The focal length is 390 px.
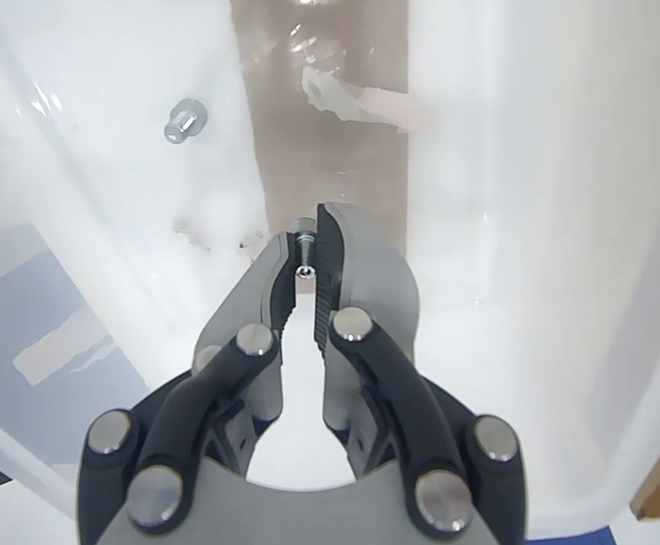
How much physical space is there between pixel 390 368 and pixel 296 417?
0.737ft

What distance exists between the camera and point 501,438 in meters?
0.075

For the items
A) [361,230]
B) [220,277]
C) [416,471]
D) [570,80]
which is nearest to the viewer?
[416,471]

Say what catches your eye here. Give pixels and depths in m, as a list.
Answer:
- small screw (305,253): 0.125 m
- bolt (186,122): 0.136 m
- brown strip (332,22): 0.123 m

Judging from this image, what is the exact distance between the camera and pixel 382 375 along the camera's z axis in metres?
0.082

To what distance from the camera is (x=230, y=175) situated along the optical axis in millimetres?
160

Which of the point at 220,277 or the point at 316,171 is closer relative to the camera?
the point at 316,171

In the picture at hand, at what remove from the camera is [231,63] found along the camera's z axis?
0.427 ft

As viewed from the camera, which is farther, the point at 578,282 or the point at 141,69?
the point at 578,282

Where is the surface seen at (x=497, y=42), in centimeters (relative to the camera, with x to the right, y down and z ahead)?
(5.9, -7.9, 13.0)

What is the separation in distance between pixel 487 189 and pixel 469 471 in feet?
0.415

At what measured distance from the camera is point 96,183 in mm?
160

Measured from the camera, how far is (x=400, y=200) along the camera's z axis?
170 millimetres

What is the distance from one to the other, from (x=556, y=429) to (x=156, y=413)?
1.021 ft

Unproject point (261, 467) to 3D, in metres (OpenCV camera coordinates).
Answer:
(-0.054, 0.165, 0.345)

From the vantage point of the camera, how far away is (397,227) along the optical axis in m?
0.179

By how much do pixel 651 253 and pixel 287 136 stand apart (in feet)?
0.586

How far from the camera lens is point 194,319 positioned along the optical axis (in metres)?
0.218
